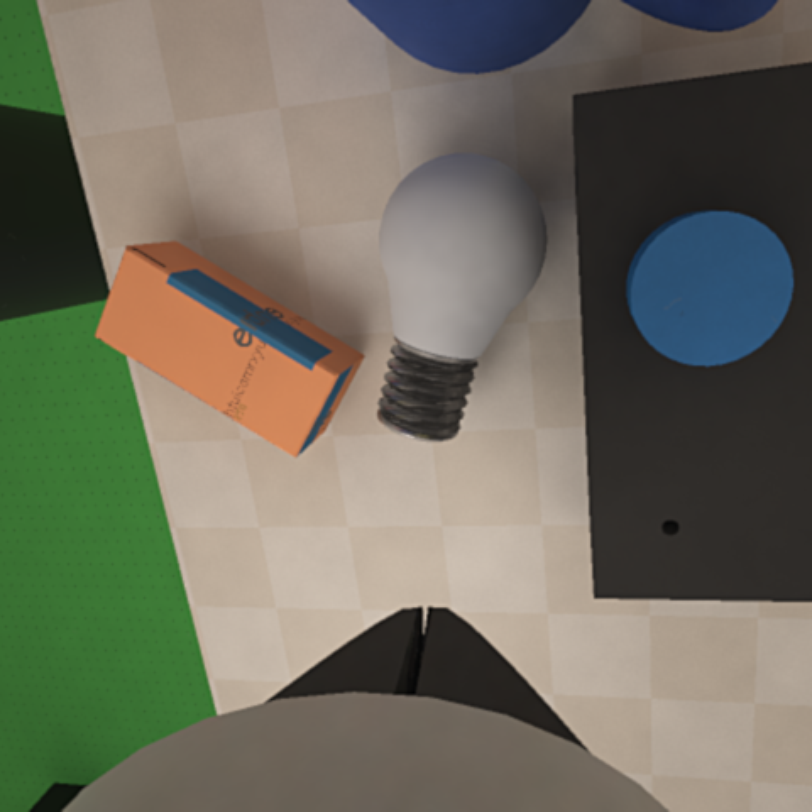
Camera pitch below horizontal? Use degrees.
67
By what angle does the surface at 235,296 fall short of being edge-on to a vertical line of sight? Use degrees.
0
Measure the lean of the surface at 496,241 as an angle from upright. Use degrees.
59
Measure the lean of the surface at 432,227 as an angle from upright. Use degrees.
74
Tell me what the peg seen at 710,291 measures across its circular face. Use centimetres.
3.2
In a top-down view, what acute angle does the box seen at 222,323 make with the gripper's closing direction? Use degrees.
31
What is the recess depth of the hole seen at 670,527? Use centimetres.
0.6
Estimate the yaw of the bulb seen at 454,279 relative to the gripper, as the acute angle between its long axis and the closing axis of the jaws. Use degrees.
74
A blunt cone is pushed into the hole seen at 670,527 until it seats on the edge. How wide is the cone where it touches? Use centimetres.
0.4
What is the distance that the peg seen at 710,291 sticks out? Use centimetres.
1.1
